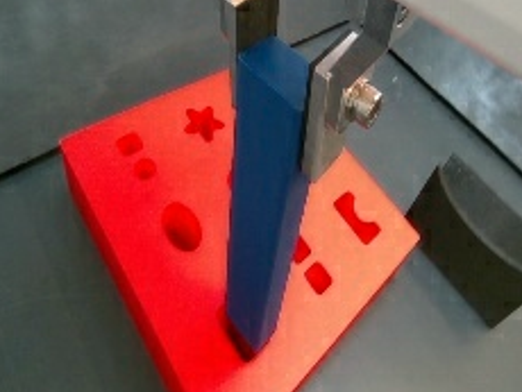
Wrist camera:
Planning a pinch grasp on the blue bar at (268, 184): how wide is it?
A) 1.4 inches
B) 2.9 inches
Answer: A) 1.4 inches
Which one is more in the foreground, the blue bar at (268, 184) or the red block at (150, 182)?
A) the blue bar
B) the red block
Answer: A) the blue bar
